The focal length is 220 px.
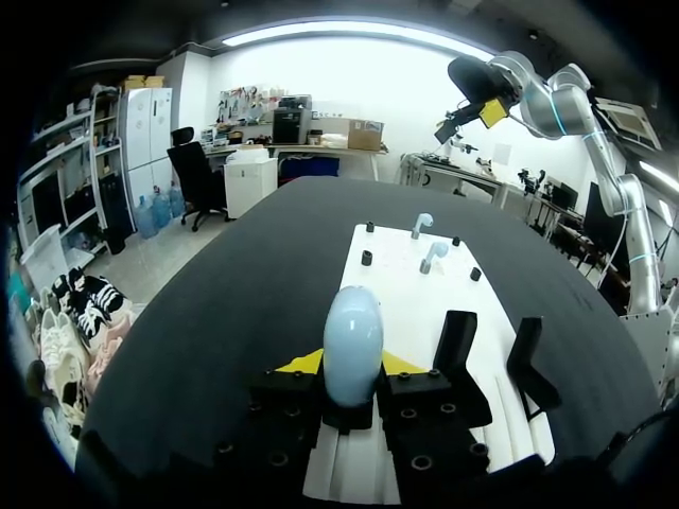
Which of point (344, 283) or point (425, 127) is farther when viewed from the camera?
point (425, 127)

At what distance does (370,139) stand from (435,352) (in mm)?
2421

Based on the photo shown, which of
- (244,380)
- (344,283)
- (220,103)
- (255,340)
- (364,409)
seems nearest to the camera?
(364,409)

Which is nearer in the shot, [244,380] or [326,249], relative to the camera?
[244,380]

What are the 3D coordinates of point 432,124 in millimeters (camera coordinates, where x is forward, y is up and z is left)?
(2343, 1843, -998)

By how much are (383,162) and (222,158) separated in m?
2.32

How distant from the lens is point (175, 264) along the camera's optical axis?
1.40 m

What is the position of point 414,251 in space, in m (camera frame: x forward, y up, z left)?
(0.257, 0.018, -0.070)

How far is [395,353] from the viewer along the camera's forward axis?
13.8cm

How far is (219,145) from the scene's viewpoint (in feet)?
7.70

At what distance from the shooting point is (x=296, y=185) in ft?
1.69

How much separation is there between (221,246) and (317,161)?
8.324 ft

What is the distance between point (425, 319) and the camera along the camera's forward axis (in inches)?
6.53

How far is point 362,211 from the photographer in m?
0.38

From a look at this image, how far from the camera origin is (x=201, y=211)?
204.2 cm

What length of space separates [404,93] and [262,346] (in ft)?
10.22

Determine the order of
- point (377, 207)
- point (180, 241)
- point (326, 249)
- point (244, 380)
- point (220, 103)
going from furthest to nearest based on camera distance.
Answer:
1. point (220, 103)
2. point (180, 241)
3. point (377, 207)
4. point (326, 249)
5. point (244, 380)

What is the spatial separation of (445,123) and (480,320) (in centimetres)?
28.9

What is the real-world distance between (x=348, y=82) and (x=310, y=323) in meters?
3.12

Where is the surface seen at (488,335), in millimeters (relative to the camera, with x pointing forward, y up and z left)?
(153, -56, -109)

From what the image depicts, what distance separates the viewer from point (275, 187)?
2191mm

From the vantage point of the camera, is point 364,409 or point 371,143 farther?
point 371,143

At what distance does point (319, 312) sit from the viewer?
17.5cm
